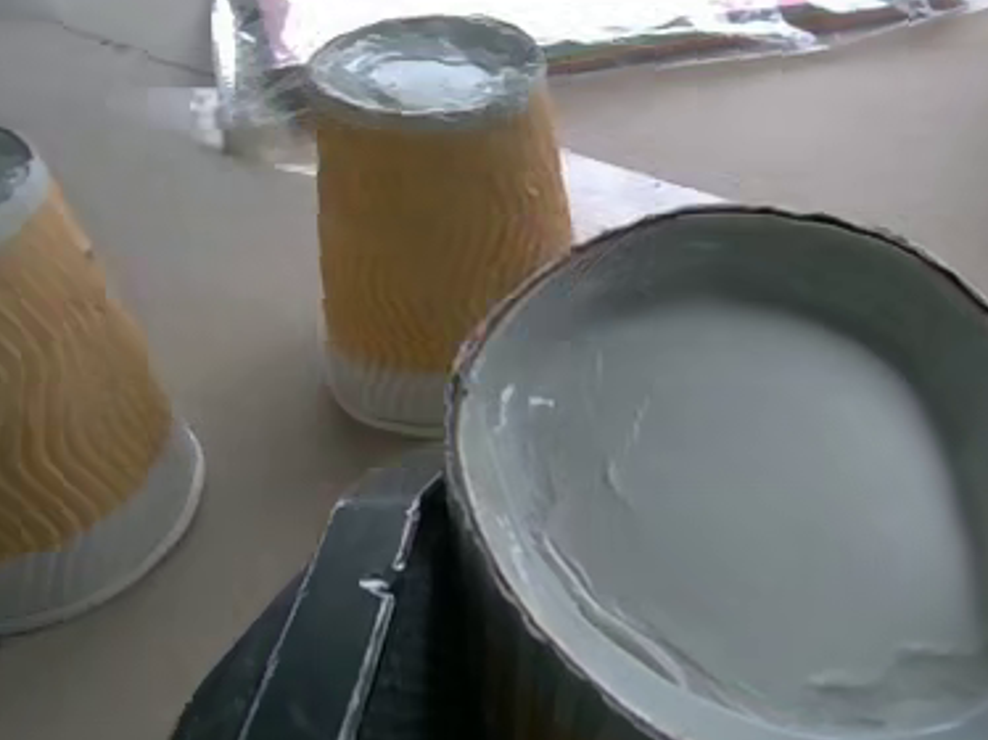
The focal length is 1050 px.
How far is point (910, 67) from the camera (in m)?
0.38
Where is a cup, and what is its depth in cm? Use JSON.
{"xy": [429, 109], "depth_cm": 20.9}
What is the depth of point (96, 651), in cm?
19.4
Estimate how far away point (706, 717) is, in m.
0.07
